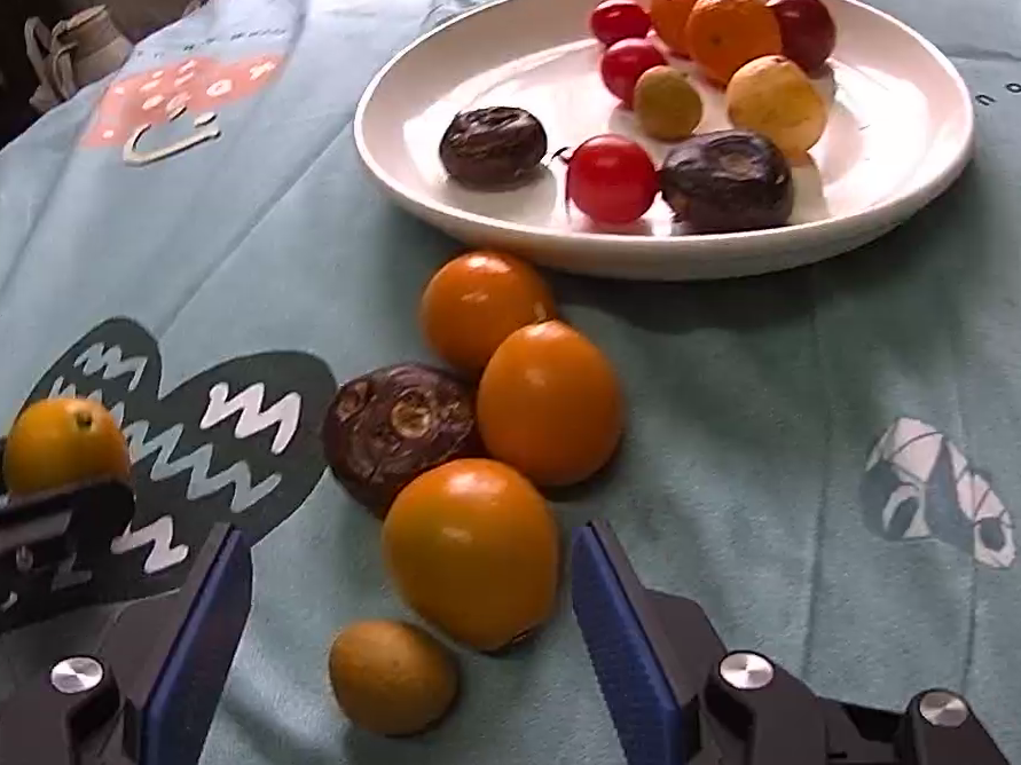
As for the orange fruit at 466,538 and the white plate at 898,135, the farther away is the white plate.
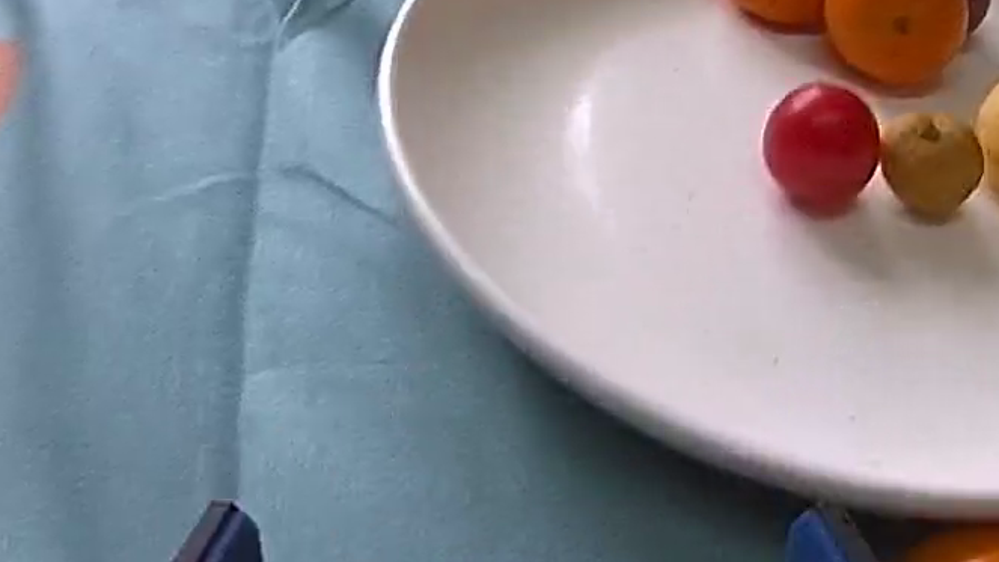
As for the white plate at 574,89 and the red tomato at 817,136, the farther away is the white plate.
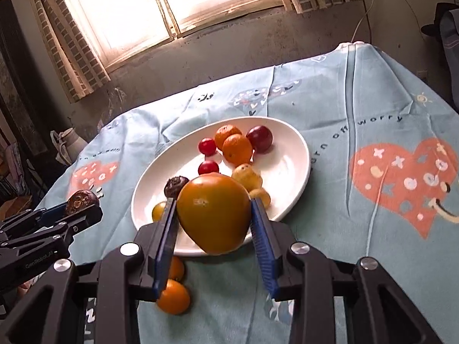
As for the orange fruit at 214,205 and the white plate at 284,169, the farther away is the white plate.
